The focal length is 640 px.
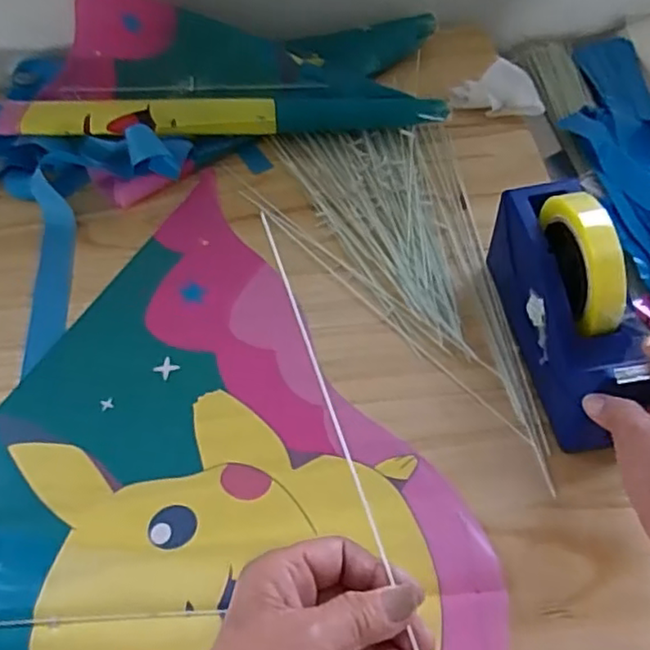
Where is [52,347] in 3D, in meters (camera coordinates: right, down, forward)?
(-0.257, 0.021, 0.602)

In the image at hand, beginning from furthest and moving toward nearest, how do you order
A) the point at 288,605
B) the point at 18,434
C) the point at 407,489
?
the point at 18,434
the point at 407,489
the point at 288,605

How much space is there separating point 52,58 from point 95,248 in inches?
13.32

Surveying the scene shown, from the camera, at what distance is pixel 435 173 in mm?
680

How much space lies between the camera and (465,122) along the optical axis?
2.376 feet

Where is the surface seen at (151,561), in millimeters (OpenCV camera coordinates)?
(-131, 179, 483)

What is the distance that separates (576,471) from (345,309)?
0.772 ft

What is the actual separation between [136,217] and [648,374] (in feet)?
1.680

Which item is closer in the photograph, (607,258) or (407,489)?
(607,258)

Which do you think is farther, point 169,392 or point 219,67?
point 219,67

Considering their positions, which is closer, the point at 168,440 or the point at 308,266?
the point at 168,440

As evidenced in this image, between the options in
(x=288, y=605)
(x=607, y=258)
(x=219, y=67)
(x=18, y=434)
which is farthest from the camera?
(x=219, y=67)

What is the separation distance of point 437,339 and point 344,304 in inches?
3.67

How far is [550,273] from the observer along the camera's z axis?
0.489 metres

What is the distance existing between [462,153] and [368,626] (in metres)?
0.542

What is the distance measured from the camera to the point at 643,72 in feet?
2.679

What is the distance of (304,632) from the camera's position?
0.279 m

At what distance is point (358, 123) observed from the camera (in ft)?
2.421

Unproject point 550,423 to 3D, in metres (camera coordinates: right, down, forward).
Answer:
(0.178, 0.078, 0.513)

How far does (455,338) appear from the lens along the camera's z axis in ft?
1.839

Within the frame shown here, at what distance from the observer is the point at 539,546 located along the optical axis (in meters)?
0.461

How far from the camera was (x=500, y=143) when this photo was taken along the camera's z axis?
70.9 centimetres

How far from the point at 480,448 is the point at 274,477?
0.540 feet
